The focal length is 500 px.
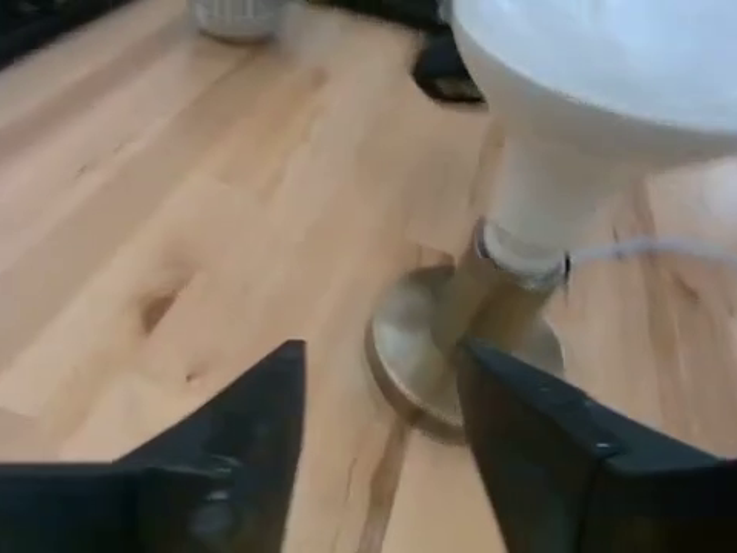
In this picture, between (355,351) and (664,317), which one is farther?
(664,317)

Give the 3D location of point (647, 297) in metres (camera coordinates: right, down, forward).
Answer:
(0.173, 0.013, 0.320)

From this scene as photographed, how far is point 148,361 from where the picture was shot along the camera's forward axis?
226 millimetres

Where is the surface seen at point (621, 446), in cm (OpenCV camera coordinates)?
(3.2, 2.1, 6.4)

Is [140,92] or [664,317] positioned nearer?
[664,317]

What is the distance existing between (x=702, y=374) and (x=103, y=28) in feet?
1.712

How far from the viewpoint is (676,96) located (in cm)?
11.3

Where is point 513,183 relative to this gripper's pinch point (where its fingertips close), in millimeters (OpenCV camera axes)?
(43, -50, 54)

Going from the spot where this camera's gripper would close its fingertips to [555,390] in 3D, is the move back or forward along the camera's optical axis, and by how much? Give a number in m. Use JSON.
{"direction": "back", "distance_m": 0.028}

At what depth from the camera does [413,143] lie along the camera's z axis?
0.388m

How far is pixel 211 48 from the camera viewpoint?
0.435 meters

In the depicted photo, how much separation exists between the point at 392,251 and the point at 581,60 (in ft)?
0.637

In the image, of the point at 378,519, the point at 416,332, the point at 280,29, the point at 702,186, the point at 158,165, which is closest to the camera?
the point at 378,519

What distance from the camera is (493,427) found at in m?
0.086

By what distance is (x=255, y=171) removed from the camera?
1.090 feet

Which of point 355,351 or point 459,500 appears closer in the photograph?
point 459,500

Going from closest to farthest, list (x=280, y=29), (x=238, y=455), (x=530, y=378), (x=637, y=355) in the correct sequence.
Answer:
(x=238, y=455)
(x=530, y=378)
(x=637, y=355)
(x=280, y=29)

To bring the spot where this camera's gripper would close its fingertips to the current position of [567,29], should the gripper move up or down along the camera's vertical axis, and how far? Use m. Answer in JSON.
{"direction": "up", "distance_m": 0.078}

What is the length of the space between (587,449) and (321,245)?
245 millimetres

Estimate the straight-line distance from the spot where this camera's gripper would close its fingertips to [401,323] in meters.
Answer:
0.143

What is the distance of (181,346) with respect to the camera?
235mm

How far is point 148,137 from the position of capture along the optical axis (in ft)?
1.100

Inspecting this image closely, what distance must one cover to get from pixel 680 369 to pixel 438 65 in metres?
0.220

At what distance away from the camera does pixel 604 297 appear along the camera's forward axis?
12.32 inches

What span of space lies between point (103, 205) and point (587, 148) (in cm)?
26.6

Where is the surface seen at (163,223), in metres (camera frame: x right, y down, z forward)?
(-0.121, -0.031, 0.285)

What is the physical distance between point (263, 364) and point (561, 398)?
5.0 centimetres
